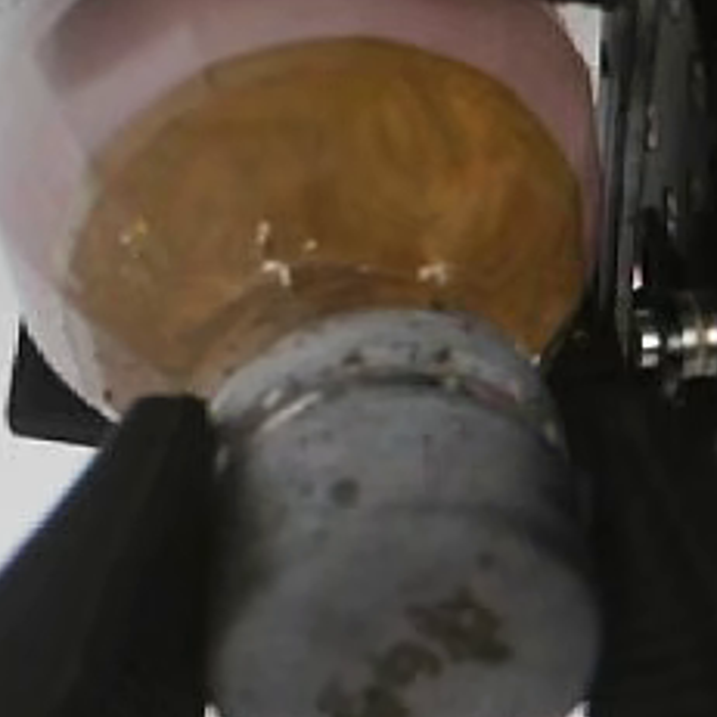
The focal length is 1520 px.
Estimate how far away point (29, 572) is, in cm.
9.1
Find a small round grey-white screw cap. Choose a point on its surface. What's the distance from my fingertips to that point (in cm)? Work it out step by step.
Where the fingertips would meet: at (409, 524), depth: about 12.1 cm
Small round grey-white screw cap: at (392, 588), depth: about 10.2 cm
Forward = object depth - fingertip depth = 10.2 - 12.1 = -1.9 cm
Right of the fingertips: about -0.1 cm
Down from the fingertips: about 0.0 cm
Distance = sqrt(forward^2 + right^2 + down^2) = sqrt((-1.9)^2 + (-0.1)^2 + 0.0^2) = 1.9 cm
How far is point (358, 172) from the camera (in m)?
0.130
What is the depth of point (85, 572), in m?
0.091
